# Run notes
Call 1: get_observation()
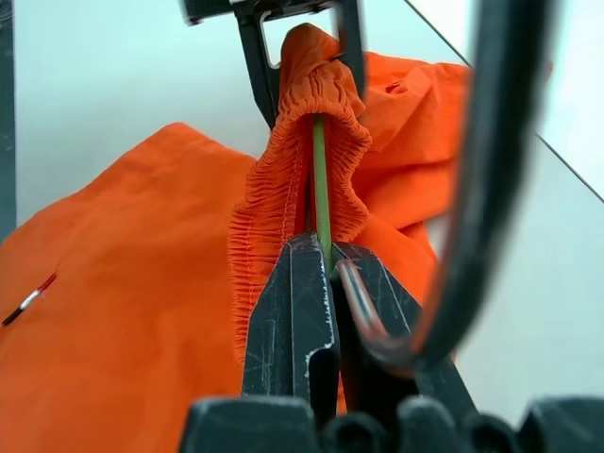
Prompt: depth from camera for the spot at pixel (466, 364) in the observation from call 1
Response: The camera is 20.9 cm from the spot at pixel (466, 364) in the observation from call 1.

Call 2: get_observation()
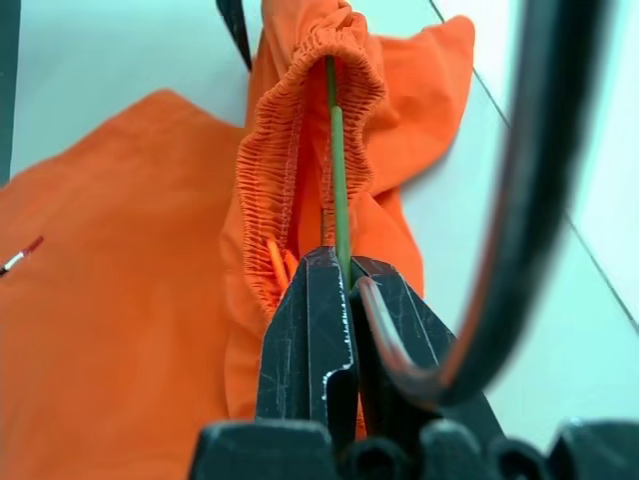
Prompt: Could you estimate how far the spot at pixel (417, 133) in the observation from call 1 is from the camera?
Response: Roughly 24.6 cm.

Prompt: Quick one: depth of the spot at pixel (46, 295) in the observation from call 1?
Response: Depth: 21.9 cm.

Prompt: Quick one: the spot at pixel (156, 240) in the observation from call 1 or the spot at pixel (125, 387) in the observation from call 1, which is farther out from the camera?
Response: It would be the spot at pixel (156, 240) in the observation from call 1.

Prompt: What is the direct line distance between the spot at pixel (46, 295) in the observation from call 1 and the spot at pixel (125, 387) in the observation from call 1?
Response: Straight line: 8.0 cm.

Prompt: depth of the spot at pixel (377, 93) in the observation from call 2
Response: Its depth is about 12.5 cm.

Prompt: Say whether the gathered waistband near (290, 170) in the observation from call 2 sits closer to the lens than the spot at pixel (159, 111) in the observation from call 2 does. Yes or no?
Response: Yes

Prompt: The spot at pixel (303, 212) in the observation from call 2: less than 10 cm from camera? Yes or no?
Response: No

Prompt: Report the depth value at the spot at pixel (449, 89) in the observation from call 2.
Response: 26.7 cm from the camera.

